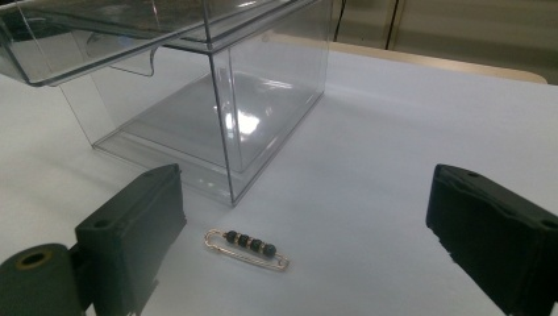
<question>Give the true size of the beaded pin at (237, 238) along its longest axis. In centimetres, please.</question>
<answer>about 5.6cm</answer>
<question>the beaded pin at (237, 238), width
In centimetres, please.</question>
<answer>about 1.4cm</answer>
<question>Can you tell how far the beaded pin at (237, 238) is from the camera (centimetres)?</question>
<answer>about 17.7cm</answer>
